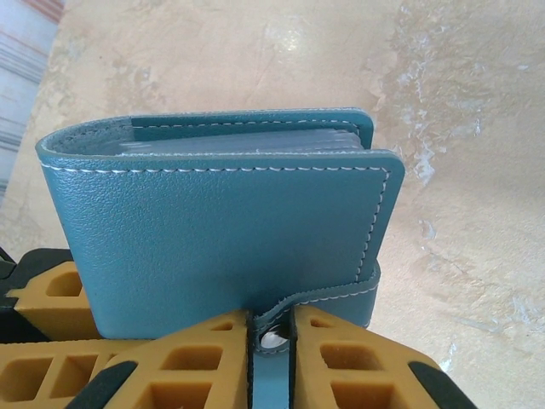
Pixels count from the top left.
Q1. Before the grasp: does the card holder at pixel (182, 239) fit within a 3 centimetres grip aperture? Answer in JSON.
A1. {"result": false}

